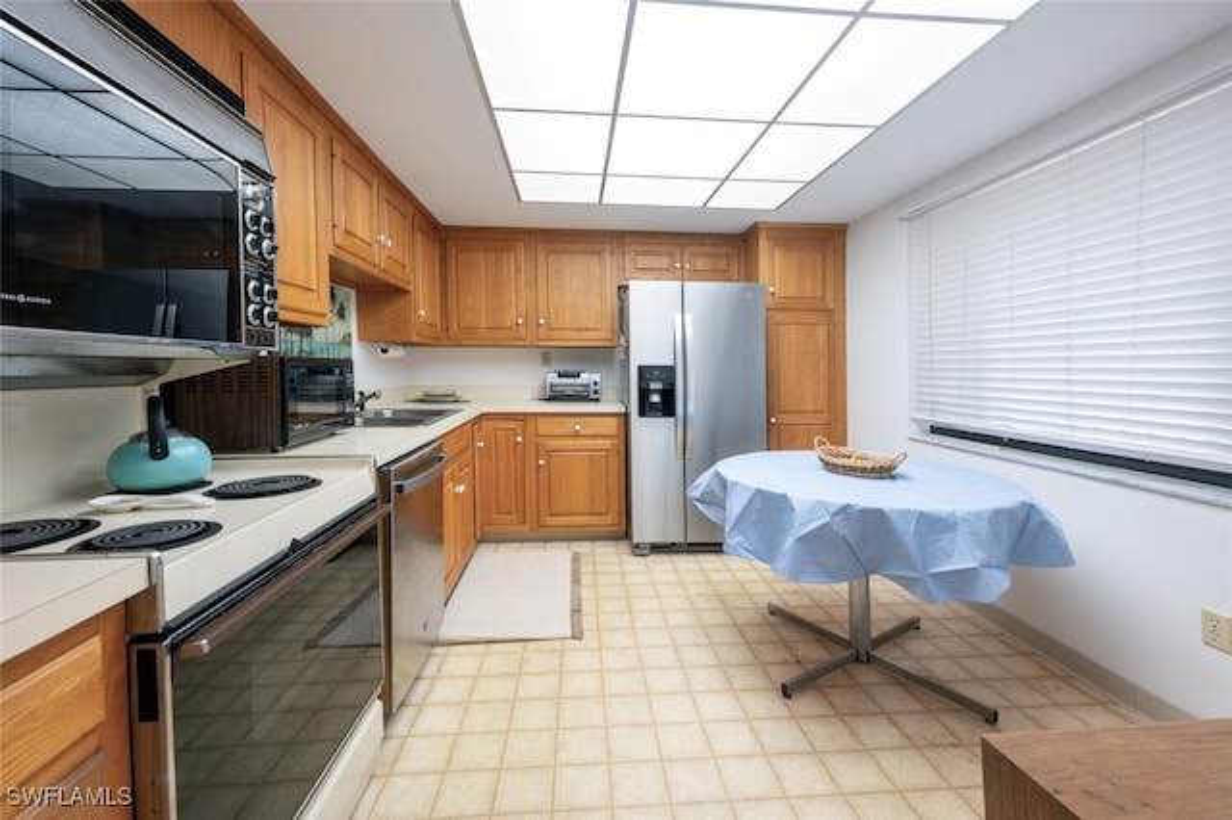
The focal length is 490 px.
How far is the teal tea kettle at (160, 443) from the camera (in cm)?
110.5
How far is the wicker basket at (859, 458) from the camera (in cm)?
184.4
